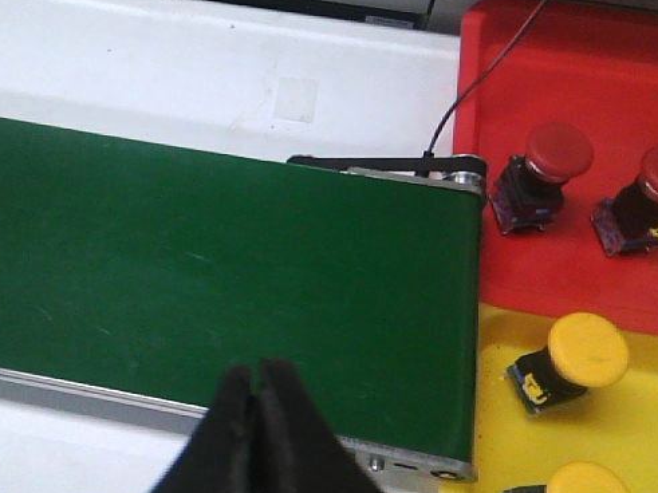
Is the red button @ <559, 153>'s width under 1.9 centimetres? (yes/no)
no
Which is the closer of the two, the red plastic tray @ <601, 70> or the red button @ <559, 153>?
the red button
what is distance of the yellow tray @ <627, 428> to the camera
Roughly is fine. Spell it out.
thirty-eight centimetres
